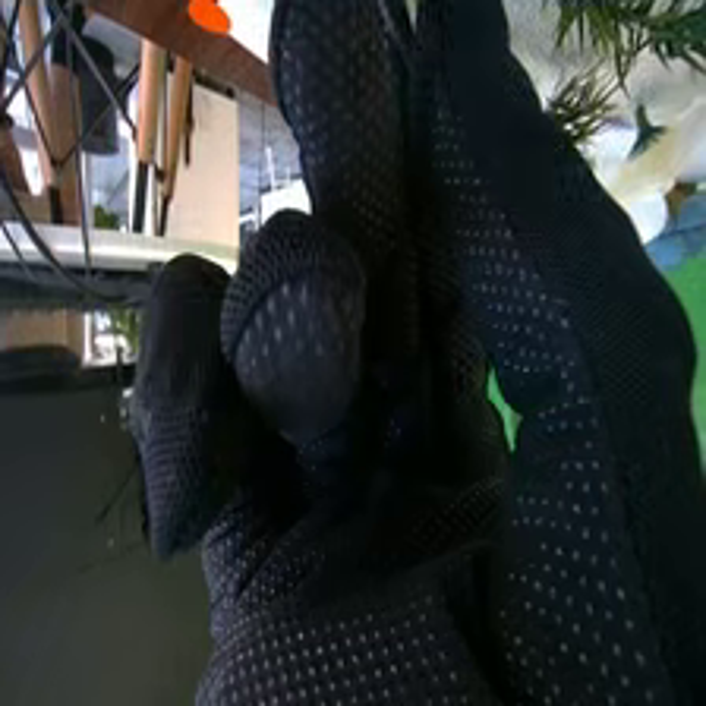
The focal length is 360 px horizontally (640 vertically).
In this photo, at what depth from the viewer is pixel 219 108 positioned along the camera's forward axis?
191.6cm

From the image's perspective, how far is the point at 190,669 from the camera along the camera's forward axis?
57.9 cm

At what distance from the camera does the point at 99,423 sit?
50.3cm

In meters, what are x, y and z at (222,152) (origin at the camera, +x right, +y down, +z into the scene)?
(-0.726, -0.600, 1.919)

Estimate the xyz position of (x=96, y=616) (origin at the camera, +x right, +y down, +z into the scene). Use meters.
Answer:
(-0.364, 0.209, 0.493)

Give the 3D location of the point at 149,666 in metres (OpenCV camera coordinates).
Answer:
(-0.314, 0.271, 0.536)

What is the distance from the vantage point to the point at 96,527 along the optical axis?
1.634 ft

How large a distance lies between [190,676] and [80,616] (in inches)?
6.74

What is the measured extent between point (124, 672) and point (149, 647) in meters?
0.04

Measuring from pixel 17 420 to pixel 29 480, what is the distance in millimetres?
45

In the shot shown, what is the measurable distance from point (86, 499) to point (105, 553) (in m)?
0.05

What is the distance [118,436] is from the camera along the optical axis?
1.701ft

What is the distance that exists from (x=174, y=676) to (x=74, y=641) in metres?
0.14

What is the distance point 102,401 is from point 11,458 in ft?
0.33

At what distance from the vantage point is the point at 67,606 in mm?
472

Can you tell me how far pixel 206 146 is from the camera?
184.6cm

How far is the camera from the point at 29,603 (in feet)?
1.47

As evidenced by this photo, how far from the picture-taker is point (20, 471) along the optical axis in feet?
1.46
